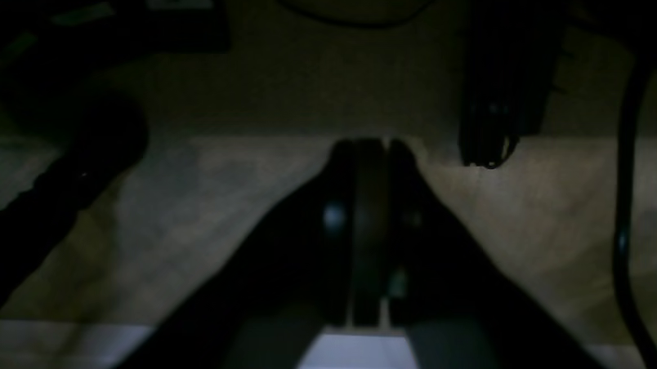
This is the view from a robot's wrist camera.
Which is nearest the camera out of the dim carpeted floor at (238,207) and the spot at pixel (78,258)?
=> the dim carpeted floor at (238,207)
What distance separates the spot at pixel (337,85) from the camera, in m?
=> 0.749 m
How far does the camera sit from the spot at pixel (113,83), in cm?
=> 81.1 cm
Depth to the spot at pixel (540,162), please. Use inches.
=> 31.0 in
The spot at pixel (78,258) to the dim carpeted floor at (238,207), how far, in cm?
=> 49.0 cm
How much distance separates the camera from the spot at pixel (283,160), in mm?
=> 865 mm
